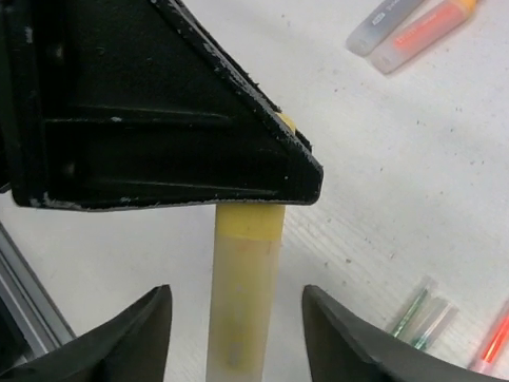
Q: Depth to the chunky yellow highlighter seen at <248, 229>, please. In cm, please. Format: JSON
A: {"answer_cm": 14.1}
Q: In this wrist-cam shot, is the chunky orange highlighter seen at <445, 17> on the left or the right side of the fingers? Format: JSON
A: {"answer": "right"}
Q: Which direction and how far sideways to align the fingertips with the chunky yellow highlighter seen at <248, 229> in cm? Format: JSON Count left as positive.
A: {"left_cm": -0.4}
Q: By how much should the gripper move forward to bring its tips level with the chunky orange highlighter seen at <445, 17> in cm? Format: JSON
A: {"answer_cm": 25.2}
